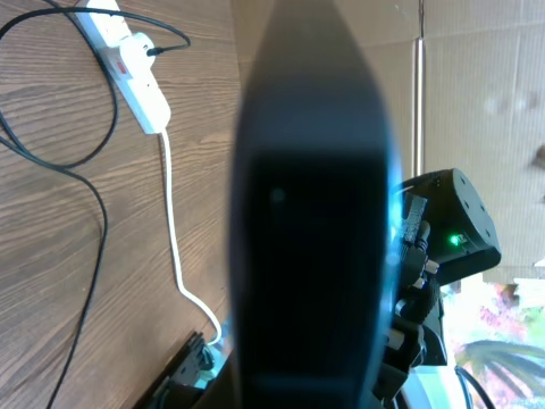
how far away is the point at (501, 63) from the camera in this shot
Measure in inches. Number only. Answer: 31.3
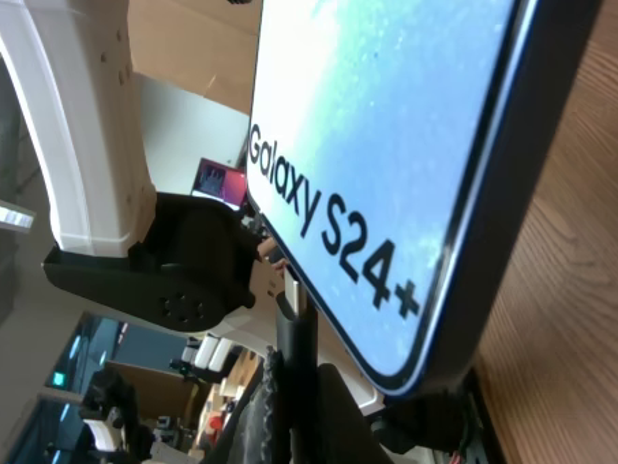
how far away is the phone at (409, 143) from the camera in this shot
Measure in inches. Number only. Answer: 1.9
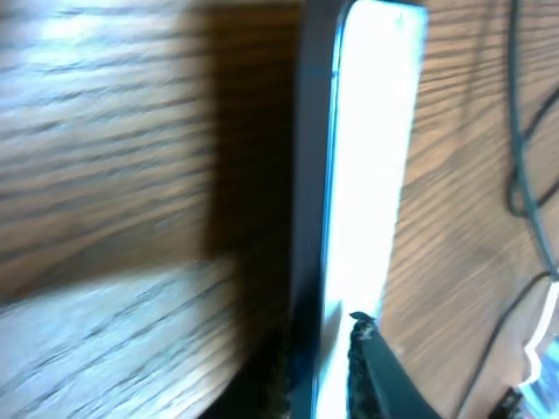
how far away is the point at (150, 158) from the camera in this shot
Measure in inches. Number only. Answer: 3.4
